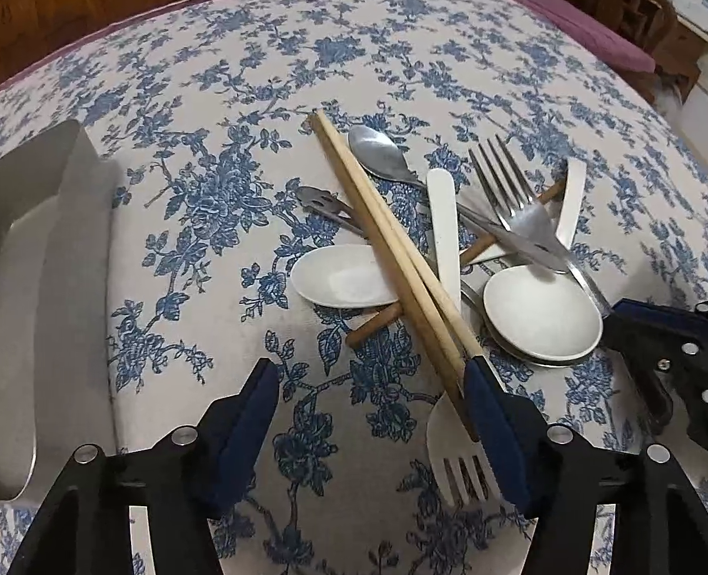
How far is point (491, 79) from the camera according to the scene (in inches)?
10.42

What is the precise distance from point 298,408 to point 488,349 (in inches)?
3.36

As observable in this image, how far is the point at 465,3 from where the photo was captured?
1.261ft

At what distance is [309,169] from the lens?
0.201 m

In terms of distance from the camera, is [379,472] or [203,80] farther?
[203,80]

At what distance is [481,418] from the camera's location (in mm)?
98

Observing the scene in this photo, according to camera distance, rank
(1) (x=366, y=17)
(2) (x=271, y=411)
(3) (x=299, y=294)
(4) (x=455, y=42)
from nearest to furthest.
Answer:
(2) (x=271, y=411), (3) (x=299, y=294), (4) (x=455, y=42), (1) (x=366, y=17)

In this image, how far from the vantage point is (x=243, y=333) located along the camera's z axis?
0.503 feet

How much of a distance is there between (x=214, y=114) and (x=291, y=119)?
0.202ft

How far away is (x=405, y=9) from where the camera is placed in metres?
0.350

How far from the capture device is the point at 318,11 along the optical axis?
1.112 ft

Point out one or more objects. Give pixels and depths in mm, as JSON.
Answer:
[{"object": "darker wooden stick", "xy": [372, 328], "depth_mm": 152}, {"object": "blue-flowered tablecloth", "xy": [231, 67], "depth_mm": 267}, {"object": "steel spoon", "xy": [377, 155], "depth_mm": 206}, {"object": "white plastic fork", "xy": [457, 452], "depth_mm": 129}, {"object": "pale chopsticks", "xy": [389, 249], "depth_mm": 158}]

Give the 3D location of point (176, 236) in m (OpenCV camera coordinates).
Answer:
(-0.096, -0.026, 0.177)

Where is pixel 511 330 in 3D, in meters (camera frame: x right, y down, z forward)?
(0.066, 0.019, 0.142)

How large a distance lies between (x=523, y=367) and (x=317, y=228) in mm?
119

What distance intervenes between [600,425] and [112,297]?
0.820 feet

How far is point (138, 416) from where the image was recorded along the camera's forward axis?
132 mm

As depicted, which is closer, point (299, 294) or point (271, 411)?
point (271, 411)
